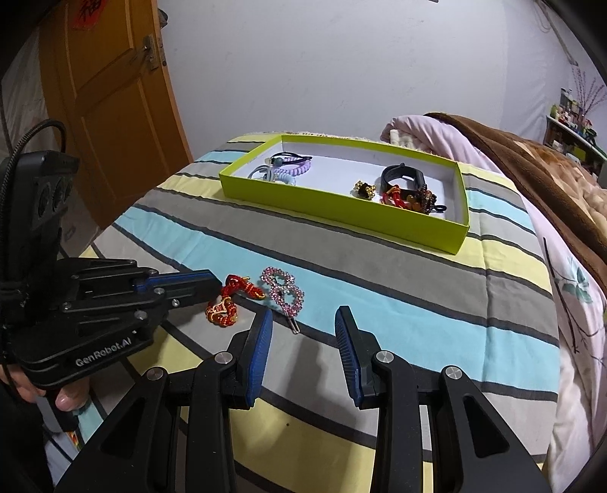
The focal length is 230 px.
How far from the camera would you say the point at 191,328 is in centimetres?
16.2

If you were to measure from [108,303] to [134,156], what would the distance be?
4.078 feet

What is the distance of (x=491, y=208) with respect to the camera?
220 mm

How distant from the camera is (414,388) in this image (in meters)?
0.060

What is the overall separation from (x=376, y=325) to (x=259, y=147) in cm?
29.4

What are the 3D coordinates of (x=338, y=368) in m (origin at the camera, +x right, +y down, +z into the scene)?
(0.023, 0.072, 0.133)

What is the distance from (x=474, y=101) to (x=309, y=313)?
1721 mm

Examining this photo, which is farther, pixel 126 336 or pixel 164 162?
pixel 164 162

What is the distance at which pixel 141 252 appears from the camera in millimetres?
232

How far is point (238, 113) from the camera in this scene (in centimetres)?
109.6

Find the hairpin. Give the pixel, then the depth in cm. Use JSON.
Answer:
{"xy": [283, 292], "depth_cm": 17.1}

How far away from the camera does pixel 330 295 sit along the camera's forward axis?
0.563ft

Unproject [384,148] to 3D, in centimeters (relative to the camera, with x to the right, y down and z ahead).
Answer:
(11.8, -15.0, 29.3)

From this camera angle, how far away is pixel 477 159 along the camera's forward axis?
0.373m

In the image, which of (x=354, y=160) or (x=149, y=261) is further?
(x=354, y=160)

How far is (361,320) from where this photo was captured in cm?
15.5

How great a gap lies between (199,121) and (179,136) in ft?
1.201

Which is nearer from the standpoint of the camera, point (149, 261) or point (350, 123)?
point (149, 261)
